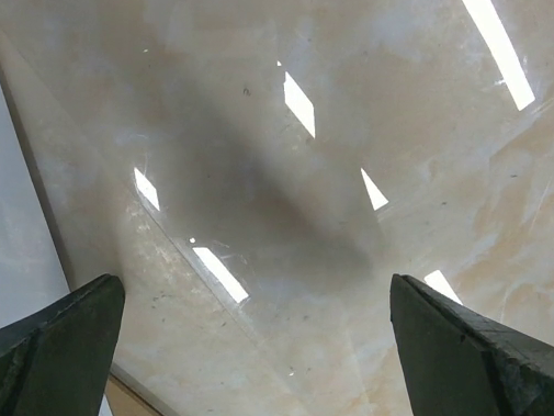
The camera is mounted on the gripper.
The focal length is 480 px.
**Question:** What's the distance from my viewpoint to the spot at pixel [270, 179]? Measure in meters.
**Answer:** 0.144

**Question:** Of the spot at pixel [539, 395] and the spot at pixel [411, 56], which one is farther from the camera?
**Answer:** spot at pixel [411, 56]

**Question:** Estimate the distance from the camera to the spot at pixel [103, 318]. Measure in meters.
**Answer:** 0.128

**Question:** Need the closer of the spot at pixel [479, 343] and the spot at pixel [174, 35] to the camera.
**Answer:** spot at pixel [479, 343]

